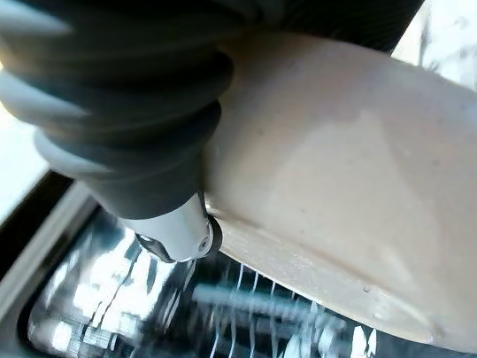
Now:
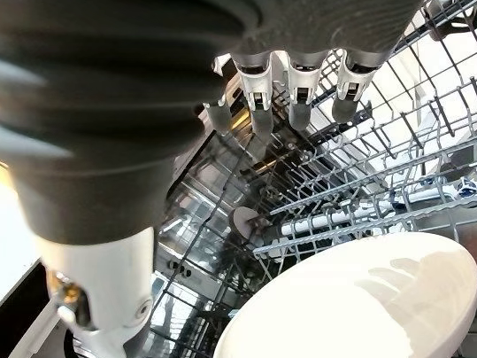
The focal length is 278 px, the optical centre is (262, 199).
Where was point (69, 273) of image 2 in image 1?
on the gripper
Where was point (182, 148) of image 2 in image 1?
on the gripper
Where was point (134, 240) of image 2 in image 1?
on the gripper
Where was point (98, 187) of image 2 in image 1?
on the gripper
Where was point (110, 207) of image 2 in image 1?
on the gripper
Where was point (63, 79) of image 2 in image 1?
on the gripper
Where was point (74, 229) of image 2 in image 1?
on the gripper
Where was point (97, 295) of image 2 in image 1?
on the gripper
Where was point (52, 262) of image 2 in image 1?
on the gripper
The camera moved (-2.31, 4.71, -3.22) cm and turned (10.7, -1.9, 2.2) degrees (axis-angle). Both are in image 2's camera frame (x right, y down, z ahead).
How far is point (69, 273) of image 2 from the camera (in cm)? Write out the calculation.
In image 1: it moves with the camera, so can't triangulate
Depth ≈ 6.8 cm
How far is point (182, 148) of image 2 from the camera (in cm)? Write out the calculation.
In image 1: it moves with the camera, so can't triangulate
Depth ≈ 6.7 cm
